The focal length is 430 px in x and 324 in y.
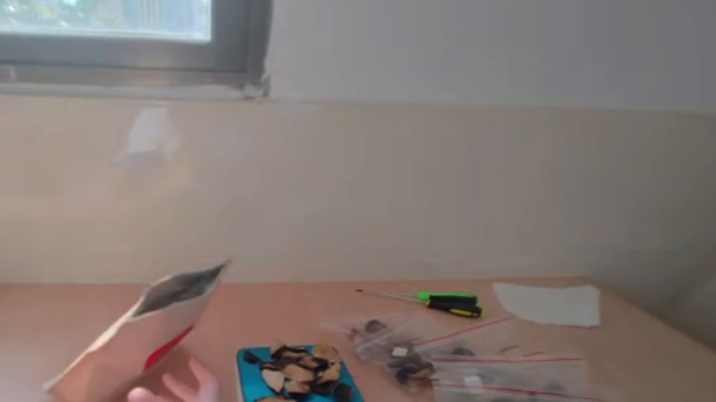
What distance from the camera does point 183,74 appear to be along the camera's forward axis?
567 millimetres

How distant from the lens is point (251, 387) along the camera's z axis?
418mm

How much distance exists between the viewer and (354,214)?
100.8 cm

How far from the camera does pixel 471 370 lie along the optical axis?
1.600ft

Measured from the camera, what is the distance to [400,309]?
66.6 centimetres

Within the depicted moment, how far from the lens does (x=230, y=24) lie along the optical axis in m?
0.57

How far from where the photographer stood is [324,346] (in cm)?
50.3

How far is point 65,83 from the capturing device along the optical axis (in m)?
0.53
